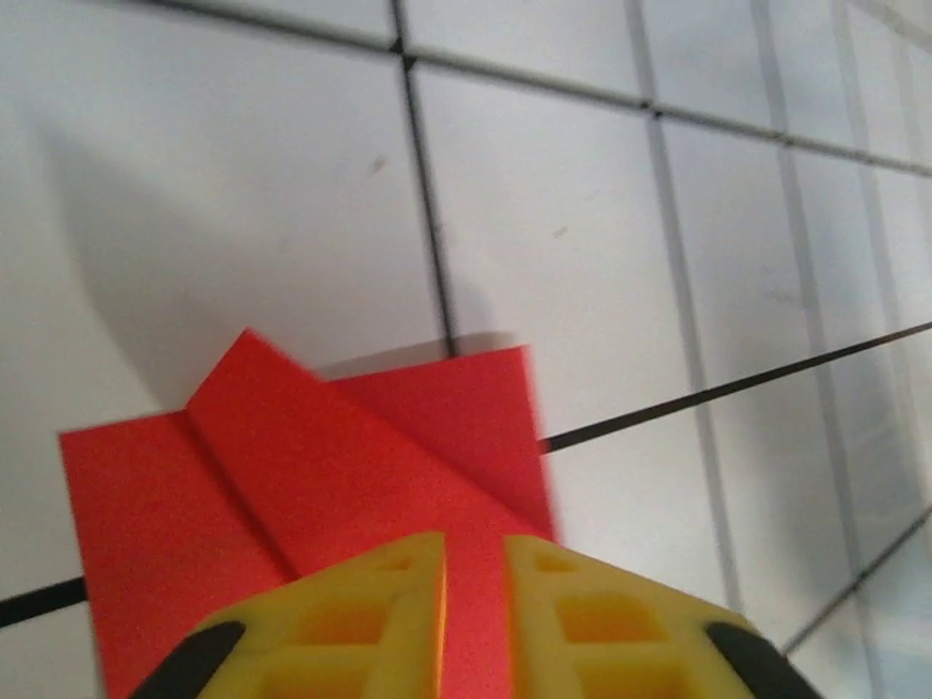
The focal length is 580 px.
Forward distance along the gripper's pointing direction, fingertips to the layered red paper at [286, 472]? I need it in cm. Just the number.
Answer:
1.8
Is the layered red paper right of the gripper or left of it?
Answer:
left
